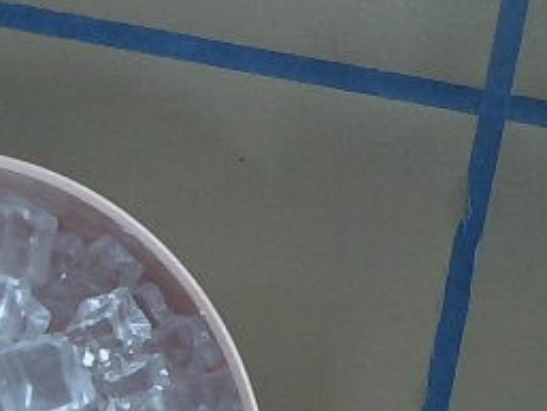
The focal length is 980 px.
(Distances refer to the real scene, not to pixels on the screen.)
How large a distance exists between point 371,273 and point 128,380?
100 mm

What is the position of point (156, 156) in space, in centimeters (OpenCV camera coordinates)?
(-4.4, -1.9, 38.2)

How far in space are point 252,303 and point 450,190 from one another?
0.085 m

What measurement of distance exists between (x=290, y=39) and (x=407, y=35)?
0.146 feet

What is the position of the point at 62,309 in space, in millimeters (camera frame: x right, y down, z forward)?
(-68, 34, 328)

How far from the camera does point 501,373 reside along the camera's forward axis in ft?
1.166

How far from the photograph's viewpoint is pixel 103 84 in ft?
1.270

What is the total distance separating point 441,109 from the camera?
36.7cm

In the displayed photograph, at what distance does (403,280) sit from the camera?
36.3 cm

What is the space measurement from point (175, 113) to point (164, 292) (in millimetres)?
95

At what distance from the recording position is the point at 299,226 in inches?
14.60

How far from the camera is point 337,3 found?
0.376 m

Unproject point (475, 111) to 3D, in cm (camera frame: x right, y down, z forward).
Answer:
(7.6, -3.5, 36.5)

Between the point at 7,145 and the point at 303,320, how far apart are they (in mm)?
133

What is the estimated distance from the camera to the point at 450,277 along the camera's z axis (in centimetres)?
36.1

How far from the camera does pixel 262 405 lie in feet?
1.207

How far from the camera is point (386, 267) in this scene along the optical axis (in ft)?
1.197
